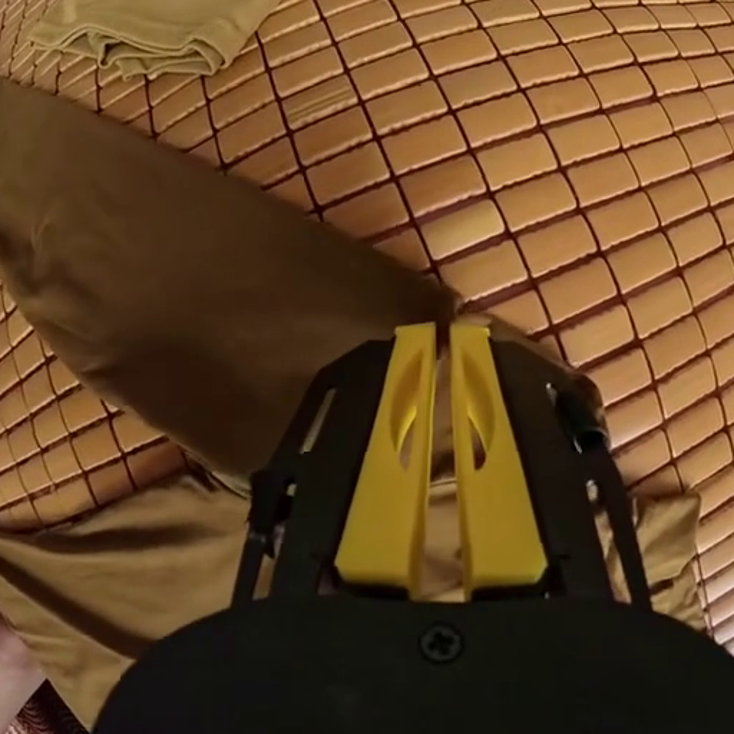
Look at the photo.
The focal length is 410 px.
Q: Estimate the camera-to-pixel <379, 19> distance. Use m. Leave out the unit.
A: 0.173
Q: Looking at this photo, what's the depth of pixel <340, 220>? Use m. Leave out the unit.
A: 0.183
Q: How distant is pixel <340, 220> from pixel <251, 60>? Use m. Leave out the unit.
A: 0.117
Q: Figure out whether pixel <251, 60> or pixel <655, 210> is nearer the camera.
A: pixel <655, 210>
